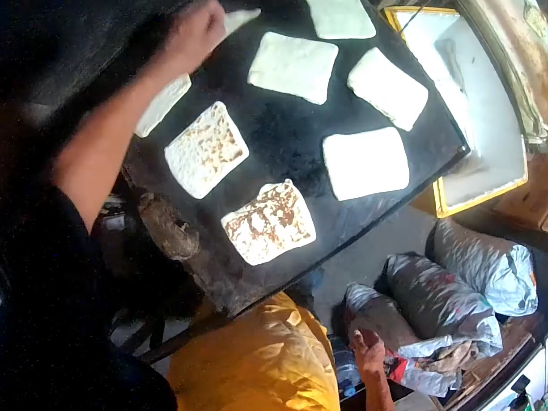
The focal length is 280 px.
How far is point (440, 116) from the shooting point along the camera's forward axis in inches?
18.04

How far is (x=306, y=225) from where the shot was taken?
0.483 metres

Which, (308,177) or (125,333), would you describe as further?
(125,333)

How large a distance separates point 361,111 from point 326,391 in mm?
488

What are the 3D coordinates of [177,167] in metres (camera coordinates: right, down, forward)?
(-0.178, -0.070, 0.482)

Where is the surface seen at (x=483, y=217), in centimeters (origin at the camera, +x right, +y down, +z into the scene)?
(97.7, 5.5, 101.3)

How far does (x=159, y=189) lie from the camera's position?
1.648ft

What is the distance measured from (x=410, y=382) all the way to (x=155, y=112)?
122.9 cm

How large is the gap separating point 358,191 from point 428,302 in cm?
75.5

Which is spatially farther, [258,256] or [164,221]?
[258,256]

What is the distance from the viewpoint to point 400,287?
1.086m

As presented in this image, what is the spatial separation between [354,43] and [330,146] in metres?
0.213

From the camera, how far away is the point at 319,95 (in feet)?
1.479

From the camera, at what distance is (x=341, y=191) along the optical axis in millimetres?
469

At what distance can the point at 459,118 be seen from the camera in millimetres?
846

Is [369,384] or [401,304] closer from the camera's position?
[369,384]

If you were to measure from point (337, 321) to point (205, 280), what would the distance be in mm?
983

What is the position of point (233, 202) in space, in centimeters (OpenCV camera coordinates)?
(-7.3, -0.6, 49.1)

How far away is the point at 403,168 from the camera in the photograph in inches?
18.29

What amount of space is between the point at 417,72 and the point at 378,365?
604 millimetres

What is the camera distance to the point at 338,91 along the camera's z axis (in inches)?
17.67

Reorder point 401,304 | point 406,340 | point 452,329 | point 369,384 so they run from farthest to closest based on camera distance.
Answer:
point 401,304, point 406,340, point 452,329, point 369,384

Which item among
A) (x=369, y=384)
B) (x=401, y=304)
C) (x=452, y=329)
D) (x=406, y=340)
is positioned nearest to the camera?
(x=369, y=384)
